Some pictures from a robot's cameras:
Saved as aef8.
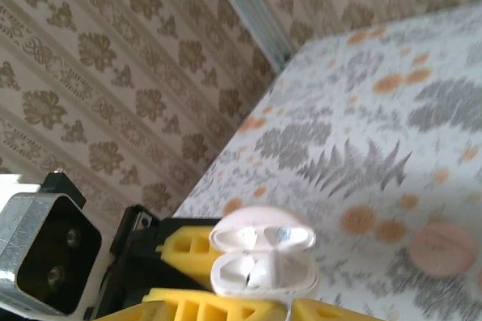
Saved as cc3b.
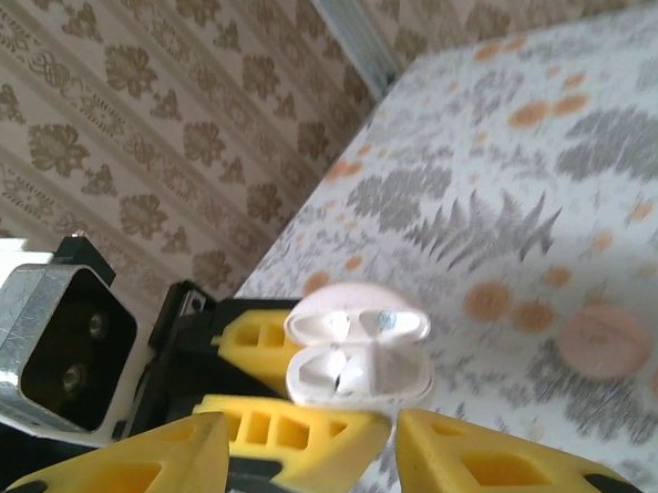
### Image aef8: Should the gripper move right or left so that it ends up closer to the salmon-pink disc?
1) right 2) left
1) right

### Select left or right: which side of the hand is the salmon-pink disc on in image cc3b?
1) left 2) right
2) right

